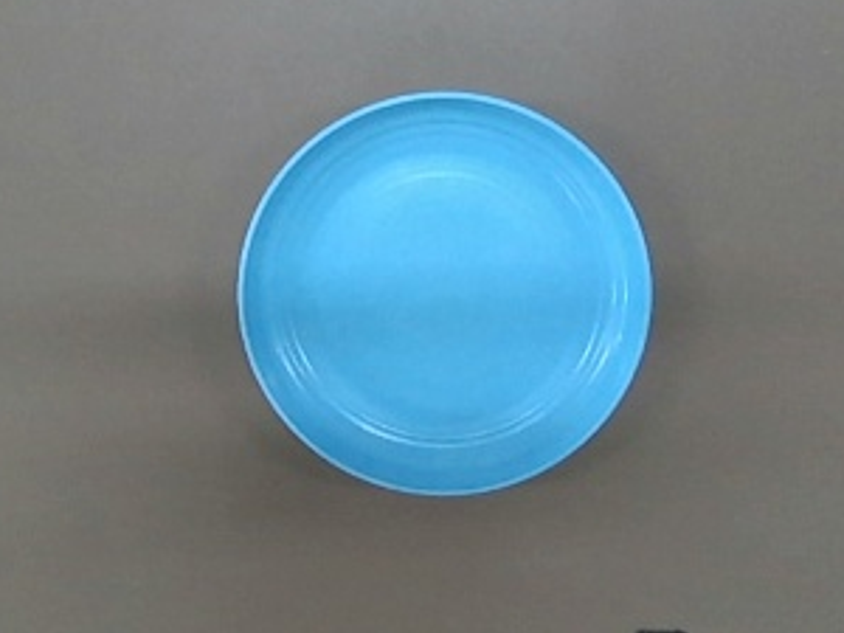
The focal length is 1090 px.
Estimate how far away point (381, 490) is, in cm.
56.3
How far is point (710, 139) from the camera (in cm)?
53.3
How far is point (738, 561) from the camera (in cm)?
56.5
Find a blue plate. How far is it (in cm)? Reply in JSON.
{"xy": [445, 260], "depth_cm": 53.7}
